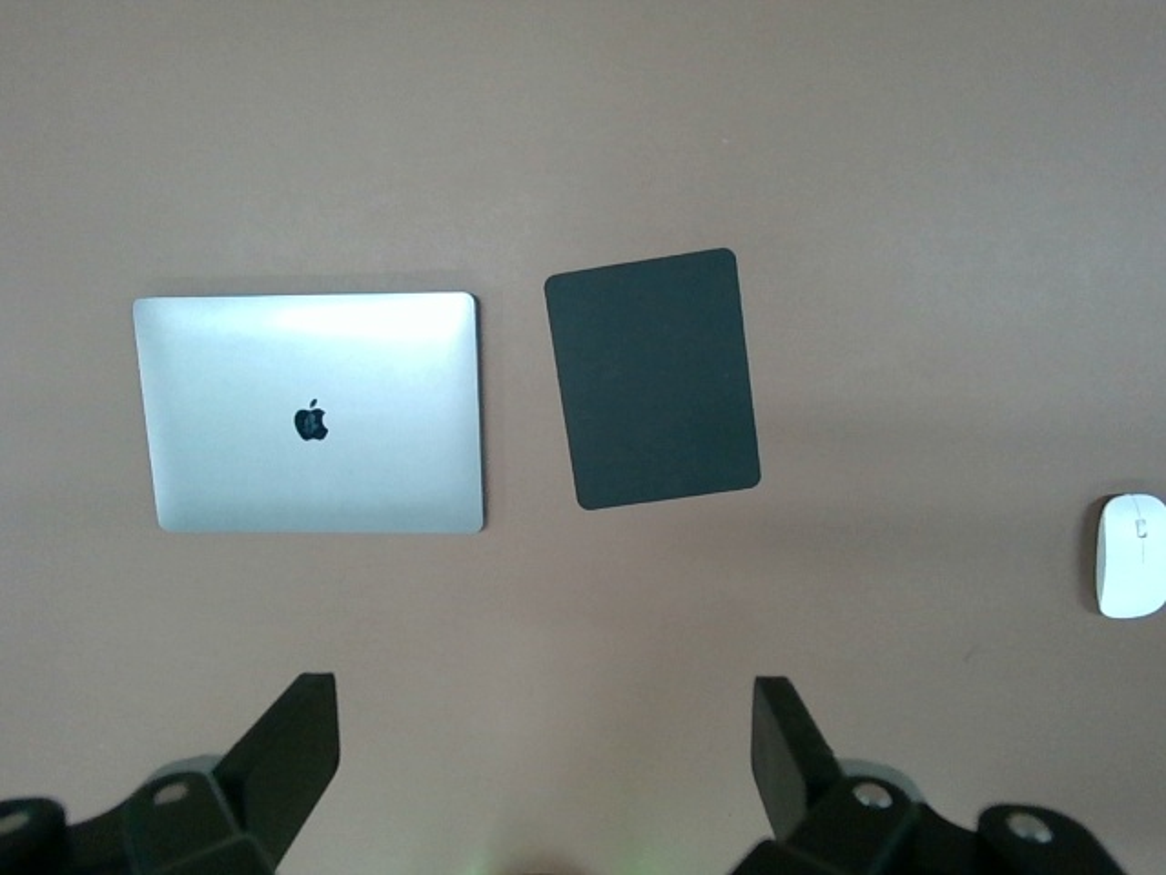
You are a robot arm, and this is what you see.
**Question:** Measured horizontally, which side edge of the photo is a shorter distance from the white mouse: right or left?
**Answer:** right

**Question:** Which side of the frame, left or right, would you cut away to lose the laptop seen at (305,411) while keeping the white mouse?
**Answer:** left

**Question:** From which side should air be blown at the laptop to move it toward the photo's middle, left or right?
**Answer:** left

